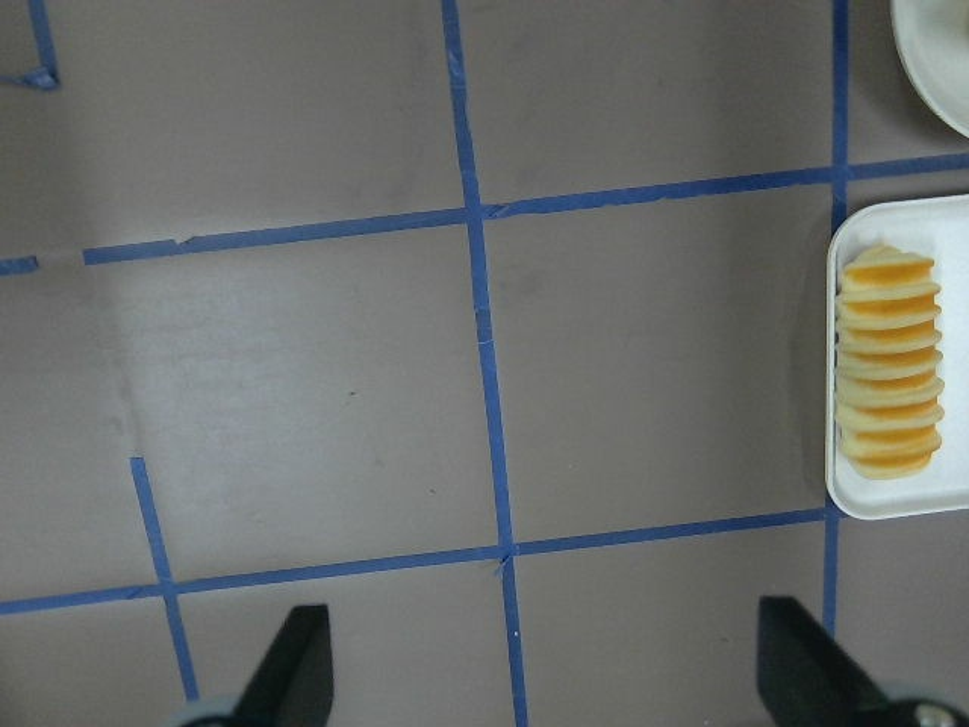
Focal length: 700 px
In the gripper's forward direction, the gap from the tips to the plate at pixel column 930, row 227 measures 0.318 meters.
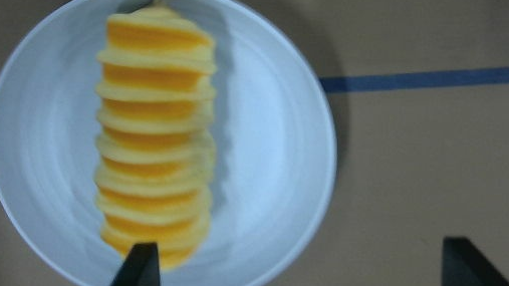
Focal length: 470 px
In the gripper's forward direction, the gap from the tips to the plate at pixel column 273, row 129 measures 0.128 meters.
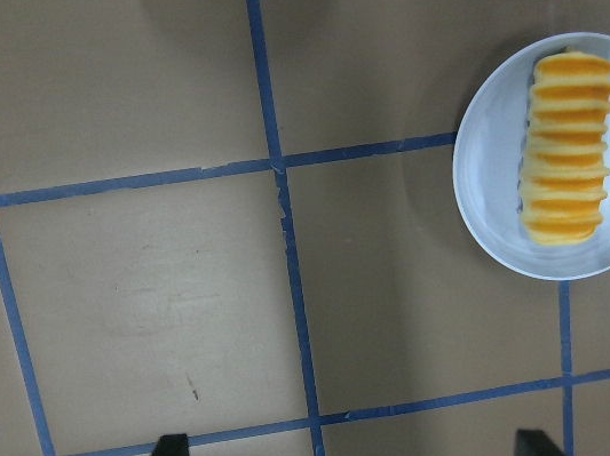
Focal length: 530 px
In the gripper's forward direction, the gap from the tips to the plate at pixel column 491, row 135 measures 0.302 meters.
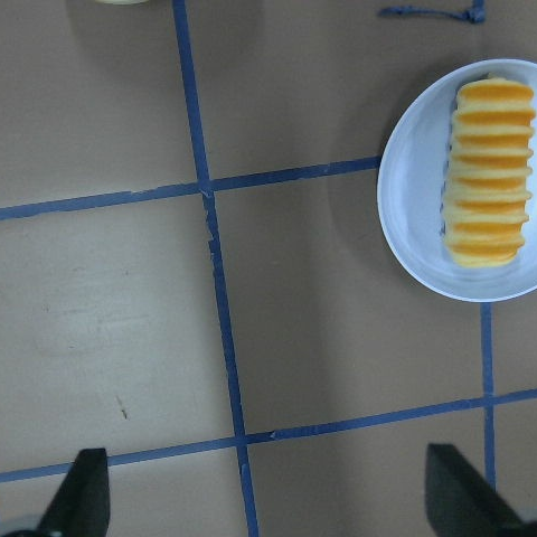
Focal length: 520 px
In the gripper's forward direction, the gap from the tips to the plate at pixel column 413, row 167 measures 0.302 meters.
